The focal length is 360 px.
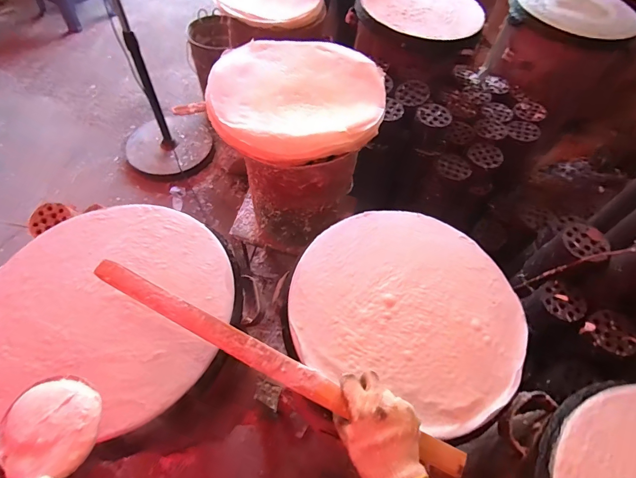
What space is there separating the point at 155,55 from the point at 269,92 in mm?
1550

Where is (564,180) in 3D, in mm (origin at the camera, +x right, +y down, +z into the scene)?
(1053, -250, 1517)

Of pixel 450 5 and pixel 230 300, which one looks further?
pixel 450 5

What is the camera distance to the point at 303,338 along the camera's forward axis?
539mm

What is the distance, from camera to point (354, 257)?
62.0 cm

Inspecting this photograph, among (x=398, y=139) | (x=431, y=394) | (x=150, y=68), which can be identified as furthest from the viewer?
(x=150, y=68)

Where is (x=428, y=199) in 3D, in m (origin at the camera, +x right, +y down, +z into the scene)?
(0.338, -0.120, 1.090)

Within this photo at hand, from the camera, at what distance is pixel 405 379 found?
20.11 inches

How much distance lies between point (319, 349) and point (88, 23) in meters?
2.566

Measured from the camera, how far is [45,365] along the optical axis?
19.62 inches

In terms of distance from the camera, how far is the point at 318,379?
457 millimetres

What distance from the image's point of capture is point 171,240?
24.26 inches

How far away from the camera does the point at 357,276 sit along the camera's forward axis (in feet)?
1.965

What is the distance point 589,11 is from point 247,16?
43.06 inches

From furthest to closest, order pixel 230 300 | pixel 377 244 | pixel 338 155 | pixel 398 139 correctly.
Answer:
1. pixel 398 139
2. pixel 338 155
3. pixel 377 244
4. pixel 230 300

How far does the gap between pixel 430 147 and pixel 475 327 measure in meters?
0.609

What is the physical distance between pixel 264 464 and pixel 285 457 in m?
0.073

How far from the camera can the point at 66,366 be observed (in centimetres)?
49.7

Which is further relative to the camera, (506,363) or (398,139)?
(398,139)

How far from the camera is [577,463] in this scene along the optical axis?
0.470m

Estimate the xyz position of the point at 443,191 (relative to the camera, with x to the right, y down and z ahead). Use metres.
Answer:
(0.374, -0.142, 1.059)

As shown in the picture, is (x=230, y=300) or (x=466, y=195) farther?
(x=466, y=195)

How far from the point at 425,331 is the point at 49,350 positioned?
1.805 feet
